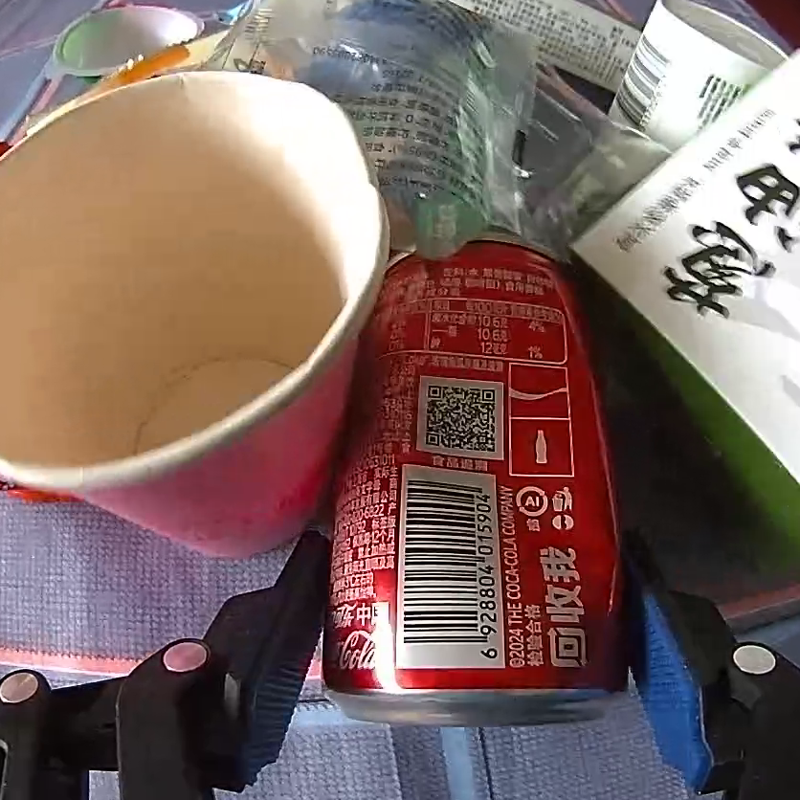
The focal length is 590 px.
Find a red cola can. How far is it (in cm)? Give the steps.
Pixel: (474, 449)
Edges: (337, 486), (608, 478)
Size in pixels = √((608 - 337)² + (486 - 478)²) = 271 px
Actual size ≈ 4.8 cm
Depth = focal length · actual size / size in pixels = 590 · 4.8 / 271 = 10.5 cm
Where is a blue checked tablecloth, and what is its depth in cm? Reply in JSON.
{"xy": [5, 640], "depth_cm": 10.4}
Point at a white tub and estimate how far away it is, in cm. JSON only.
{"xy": [684, 56], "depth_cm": 13.8}
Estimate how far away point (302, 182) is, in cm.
9.2
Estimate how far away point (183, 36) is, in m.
0.21
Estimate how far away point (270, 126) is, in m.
0.09
